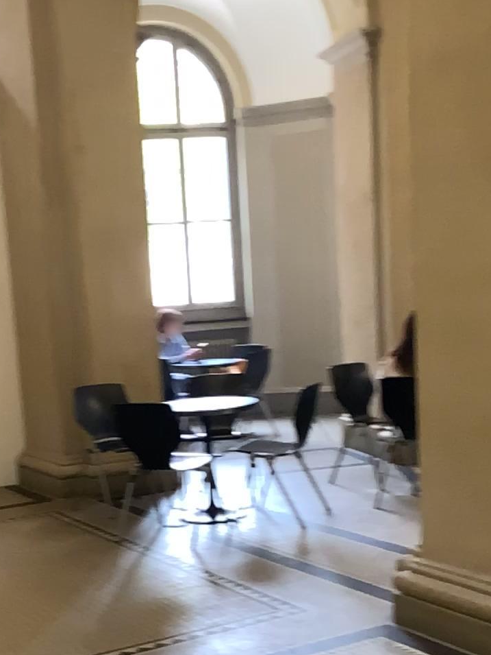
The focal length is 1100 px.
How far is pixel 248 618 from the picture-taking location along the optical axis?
4.60 metres

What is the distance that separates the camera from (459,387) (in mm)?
4209

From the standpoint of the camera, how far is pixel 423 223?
14.1ft

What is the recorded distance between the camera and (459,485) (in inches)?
167

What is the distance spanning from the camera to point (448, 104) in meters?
4.14
